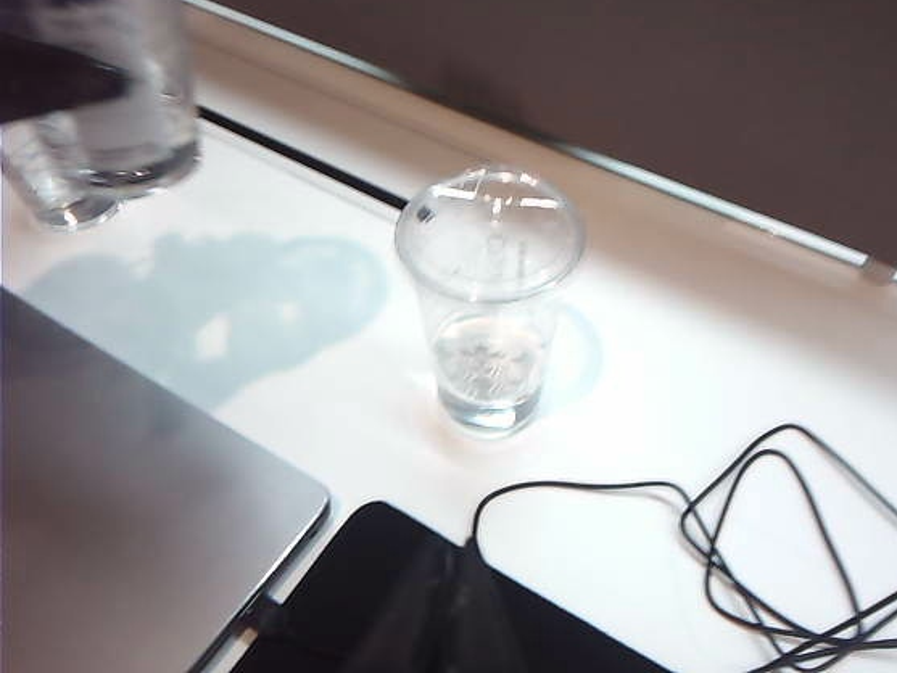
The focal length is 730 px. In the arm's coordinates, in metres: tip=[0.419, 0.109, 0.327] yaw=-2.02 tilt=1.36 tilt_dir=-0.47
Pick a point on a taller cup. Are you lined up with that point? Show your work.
Taller cup: at (485, 303)
Where the gripper would land if lowered vertically: below the picture
Gap right in the picture ≈ -0.002 m
Gap up in the picture ≈ 0.195 m
Picture right, in the arm's axes = (cos(yaw), sin(yaw)) = (cos(-2.02), sin(-2.02)) = (-0.434, -0.901)
Picture up, in the arm's axes = (-sin(yaw), cos(yaw)) = (0.901, -0.434)
Move = gap right * picture right + gap up * picture up = -0.002 * (-0.434, -0.901) + 0.195 * (0.901, -0.434) = (0.177, -0.083) m
Target = tip + move = (0.419, 0.109) + (0.177, -0.083) = (0.596, 0.026) m
Length of the move = sqrt(0.177^2 + (-0.083)^2) = 0.195 m
Lined up (within 0.02 m)? 0.195 >= 0.02, so no
